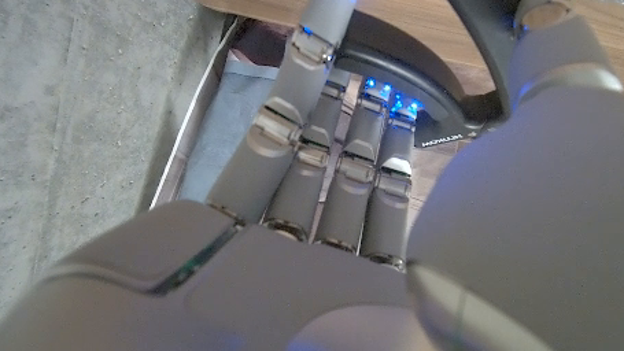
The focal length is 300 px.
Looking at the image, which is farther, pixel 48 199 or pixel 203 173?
pixel 203 173

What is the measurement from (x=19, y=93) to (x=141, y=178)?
216 mm

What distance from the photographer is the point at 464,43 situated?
0.41 meters

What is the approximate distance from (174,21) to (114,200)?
29.0 centimetres

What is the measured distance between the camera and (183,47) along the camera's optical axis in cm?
59.4

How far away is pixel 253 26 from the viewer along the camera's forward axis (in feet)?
1.89

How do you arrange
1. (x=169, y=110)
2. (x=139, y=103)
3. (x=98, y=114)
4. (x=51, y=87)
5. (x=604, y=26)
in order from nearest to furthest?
1. (x=604, y=26)
2. (x=51, y=87)
3. (x=98, y=114)
4. (x=139, y=103)
5. (x=169, y=110)

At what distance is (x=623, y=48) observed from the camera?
0.30 meters

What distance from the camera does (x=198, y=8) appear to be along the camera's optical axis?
0.61 metres

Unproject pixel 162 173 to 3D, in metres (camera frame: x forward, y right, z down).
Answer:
(0.614, -0.266, -0.003)

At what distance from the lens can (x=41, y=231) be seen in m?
0.43

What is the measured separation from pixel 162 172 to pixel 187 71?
17.9cm

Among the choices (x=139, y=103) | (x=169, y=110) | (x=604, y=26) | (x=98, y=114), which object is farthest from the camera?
(x=169, y=110)

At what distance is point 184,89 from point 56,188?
0.26m

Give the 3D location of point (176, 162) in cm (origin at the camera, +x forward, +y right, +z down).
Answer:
(56.3, -22.3, -2.0)

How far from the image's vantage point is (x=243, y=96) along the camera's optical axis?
56.3 centimetres

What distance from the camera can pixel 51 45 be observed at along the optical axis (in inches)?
15.47

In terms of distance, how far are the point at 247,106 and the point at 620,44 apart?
21.21 inches

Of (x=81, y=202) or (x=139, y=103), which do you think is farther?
(x=139, y=103)

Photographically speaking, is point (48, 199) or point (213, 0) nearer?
point (48, 199)

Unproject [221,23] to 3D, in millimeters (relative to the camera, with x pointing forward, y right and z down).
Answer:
(644, -173, -280)

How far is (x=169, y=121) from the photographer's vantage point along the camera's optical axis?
1.990 feet

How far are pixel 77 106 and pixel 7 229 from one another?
14.8 centimetres
